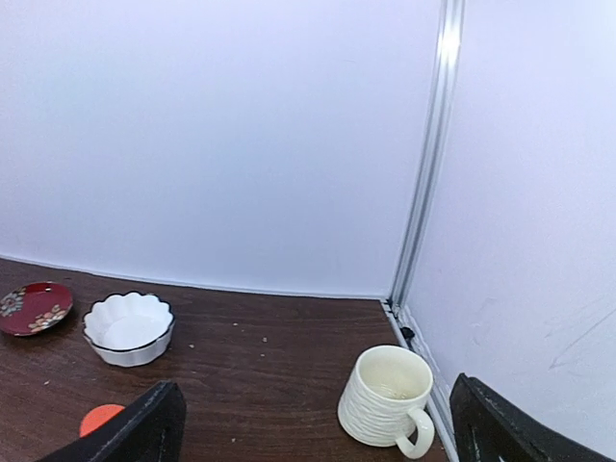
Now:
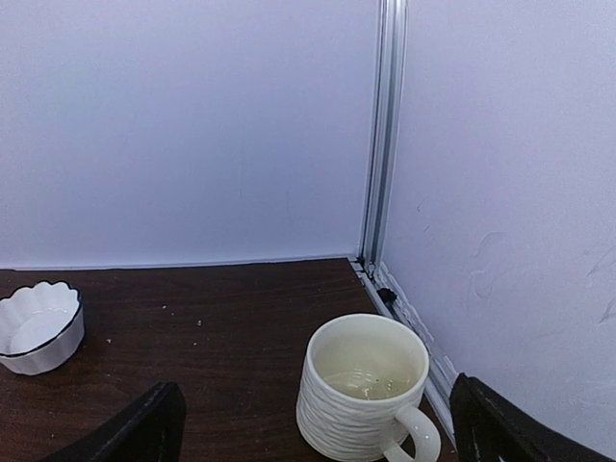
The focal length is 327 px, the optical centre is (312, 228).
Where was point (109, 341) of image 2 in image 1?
[191, 346]
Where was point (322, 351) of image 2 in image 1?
[365, 368]
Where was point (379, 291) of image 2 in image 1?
[402, 328]
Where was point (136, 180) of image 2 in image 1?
[217, 218]
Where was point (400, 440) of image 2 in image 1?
[408, 433]
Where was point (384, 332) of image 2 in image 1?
[406, 360]
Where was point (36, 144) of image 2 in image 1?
[129, 173]
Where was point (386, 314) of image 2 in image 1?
[406, 347]
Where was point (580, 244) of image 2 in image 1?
[543, 317]
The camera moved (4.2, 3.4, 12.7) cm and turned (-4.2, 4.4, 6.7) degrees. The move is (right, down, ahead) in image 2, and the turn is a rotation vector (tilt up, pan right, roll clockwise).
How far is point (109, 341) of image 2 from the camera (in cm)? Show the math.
Same point in image 1: (191, 346)
Lens distortion: too large to triangulate
Depth by eye ≈ 31.0 cm
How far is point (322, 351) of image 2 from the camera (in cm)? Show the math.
Same point in image 1: (365, 368)
Lens distortion: too large to triangulate
Depth by eye ≈ 24.6 cm
